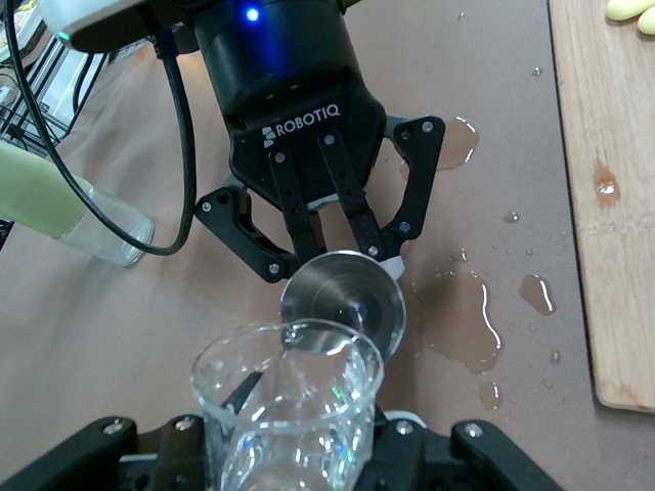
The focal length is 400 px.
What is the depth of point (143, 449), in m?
0.10
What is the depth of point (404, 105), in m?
0.36
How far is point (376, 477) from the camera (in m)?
0.09
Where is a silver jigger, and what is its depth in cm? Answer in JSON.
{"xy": [342, 286], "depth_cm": 16.0}
